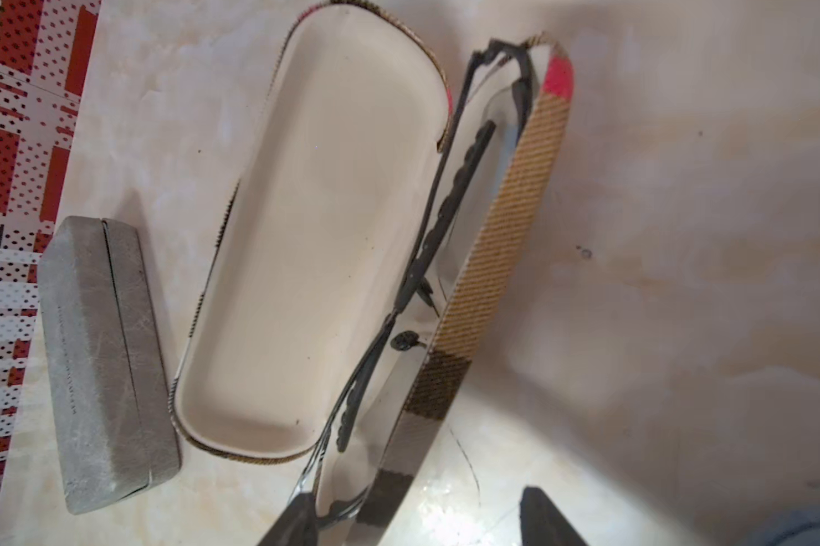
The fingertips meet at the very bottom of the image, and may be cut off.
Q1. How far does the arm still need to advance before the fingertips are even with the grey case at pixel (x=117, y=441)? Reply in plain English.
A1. Around 8.6 centimetres to go.

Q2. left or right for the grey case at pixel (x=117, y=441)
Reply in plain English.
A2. Should be left.

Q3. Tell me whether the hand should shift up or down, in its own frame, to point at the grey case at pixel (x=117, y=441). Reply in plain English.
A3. It's down.

